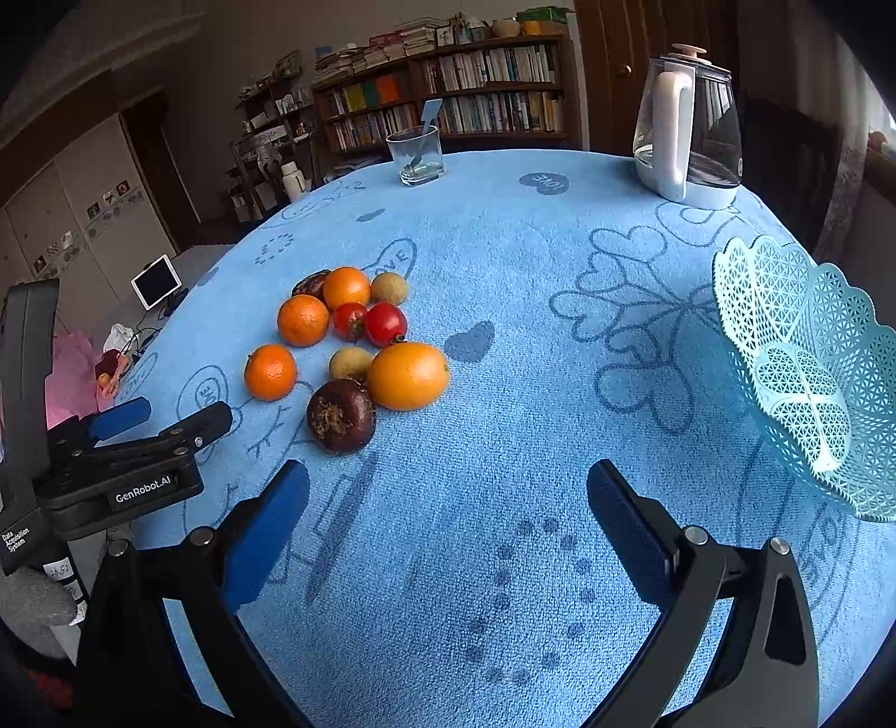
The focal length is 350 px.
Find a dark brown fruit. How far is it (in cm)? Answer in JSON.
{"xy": [340, 415], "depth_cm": 17.1}
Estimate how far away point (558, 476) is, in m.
0.150
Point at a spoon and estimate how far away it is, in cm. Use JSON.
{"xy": [430, 110], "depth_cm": 33.4}
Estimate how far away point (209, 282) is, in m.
0.356
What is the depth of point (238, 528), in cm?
6.8
